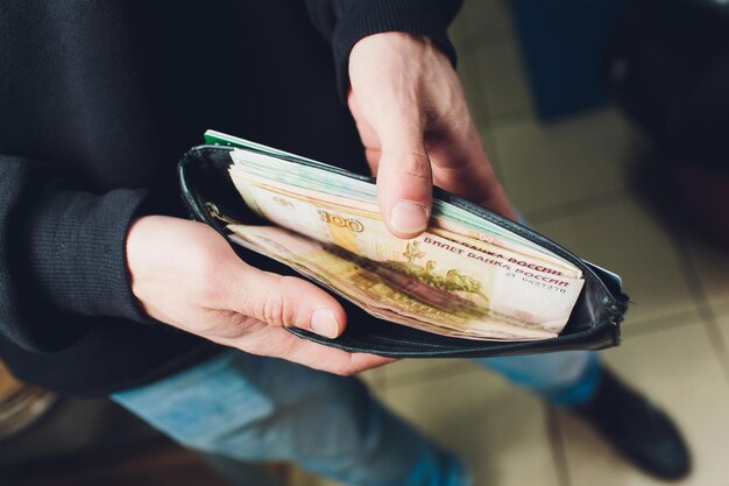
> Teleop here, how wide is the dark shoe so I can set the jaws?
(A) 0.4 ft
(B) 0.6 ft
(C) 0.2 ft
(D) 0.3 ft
D
